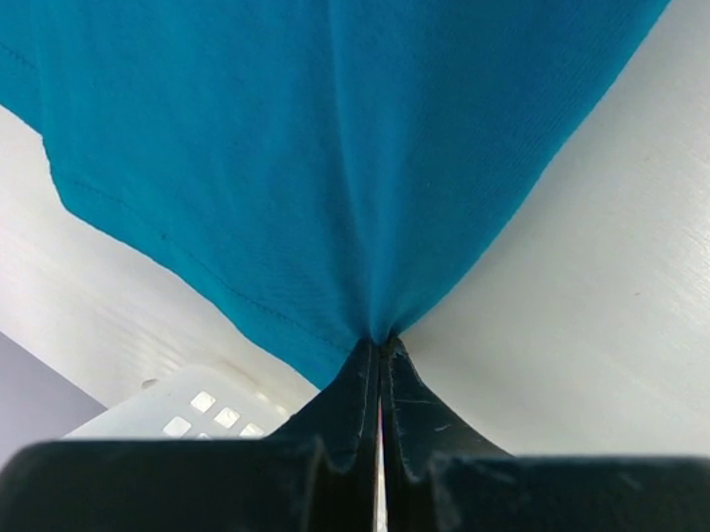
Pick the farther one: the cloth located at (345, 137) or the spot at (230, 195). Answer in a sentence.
Depth comparison of the cloth located at (345, 137) and the spot at (230, 195): the farther is the spot at (230, 195).
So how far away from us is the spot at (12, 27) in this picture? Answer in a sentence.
The z-distance from the camera to the spot at (12, 27) is 153 millimetres.
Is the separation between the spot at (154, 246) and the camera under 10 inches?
yep
